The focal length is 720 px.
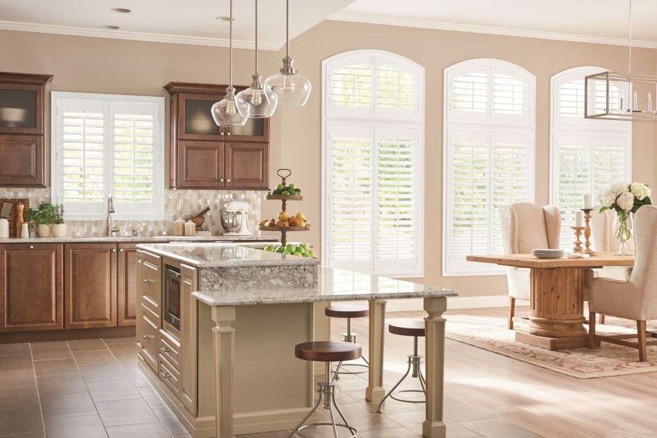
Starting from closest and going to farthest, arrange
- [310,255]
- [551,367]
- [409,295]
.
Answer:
1. [409,295]
2. [310,255]
3. [551,367]

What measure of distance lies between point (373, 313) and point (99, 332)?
3.33 metres

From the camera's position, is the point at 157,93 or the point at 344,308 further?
the point at 157,93

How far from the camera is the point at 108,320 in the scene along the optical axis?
6.48m

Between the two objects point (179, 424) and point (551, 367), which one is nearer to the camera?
point (179, 424)

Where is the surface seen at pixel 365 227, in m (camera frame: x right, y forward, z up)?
(0.40, 7.89, -0.09)

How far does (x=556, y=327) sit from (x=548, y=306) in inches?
7.7

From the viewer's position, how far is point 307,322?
385 cm

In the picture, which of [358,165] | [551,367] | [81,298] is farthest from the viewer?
[358,165]

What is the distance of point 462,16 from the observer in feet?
26.0

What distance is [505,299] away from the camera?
859 centimetres

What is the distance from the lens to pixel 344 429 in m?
3.78

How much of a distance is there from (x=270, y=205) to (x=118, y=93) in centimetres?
187

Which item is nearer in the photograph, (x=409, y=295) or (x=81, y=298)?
(x=409, y=295)

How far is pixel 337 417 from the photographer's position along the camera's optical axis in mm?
3982

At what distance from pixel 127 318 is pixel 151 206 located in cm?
117

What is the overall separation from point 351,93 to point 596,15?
281 centimetres

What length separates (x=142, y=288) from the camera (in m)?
5.12

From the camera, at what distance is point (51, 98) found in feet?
22.2

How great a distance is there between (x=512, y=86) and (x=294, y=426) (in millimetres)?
5899

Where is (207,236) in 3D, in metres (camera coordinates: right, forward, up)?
(-1.15, 6.86, -0.17)

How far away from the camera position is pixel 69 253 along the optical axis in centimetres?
634

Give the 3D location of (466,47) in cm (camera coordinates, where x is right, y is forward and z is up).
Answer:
(158, 830, 197)
